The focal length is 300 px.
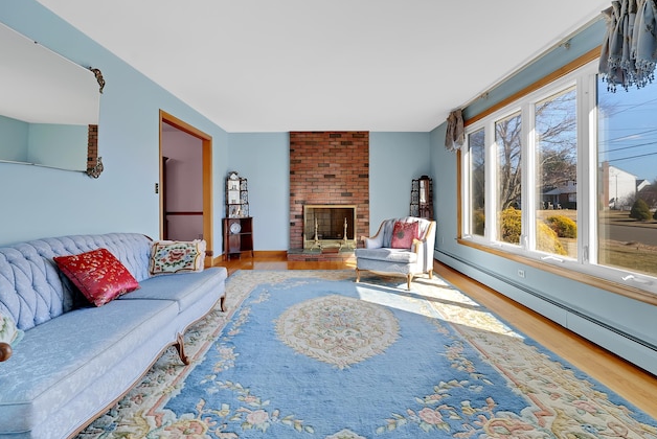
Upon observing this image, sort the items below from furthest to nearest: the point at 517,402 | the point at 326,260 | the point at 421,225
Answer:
the point at 326,260, the point at 421,225, the point at 517,402

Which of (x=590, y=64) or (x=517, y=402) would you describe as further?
(x=590, y=64)

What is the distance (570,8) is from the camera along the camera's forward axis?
2219 mm

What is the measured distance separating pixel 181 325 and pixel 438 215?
4.89 meters

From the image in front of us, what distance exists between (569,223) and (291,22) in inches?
117

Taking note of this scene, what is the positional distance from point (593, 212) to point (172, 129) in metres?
6.56

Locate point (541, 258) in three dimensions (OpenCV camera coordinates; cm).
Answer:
(211, 39, 299)

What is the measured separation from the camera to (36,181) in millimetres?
2052

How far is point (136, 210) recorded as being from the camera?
10.3 feet

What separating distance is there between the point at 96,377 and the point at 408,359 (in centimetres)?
173

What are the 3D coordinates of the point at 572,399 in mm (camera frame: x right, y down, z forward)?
(1302, 962, 1604)

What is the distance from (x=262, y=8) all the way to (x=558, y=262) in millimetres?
3283

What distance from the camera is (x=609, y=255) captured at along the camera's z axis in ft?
7.72

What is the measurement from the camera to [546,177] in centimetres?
305

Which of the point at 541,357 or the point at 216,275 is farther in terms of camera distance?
the point at 216,275

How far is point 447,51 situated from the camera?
2.84 m

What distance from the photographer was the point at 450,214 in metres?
5.23

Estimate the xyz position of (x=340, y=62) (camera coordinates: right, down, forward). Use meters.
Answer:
(0.12, -1.58, 3.04)

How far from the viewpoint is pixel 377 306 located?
308cm

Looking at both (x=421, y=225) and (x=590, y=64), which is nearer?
(x=590, y=64)

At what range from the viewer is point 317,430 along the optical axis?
1392mm

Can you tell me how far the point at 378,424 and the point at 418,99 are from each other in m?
3.95

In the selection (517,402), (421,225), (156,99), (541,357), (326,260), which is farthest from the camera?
(326,260)
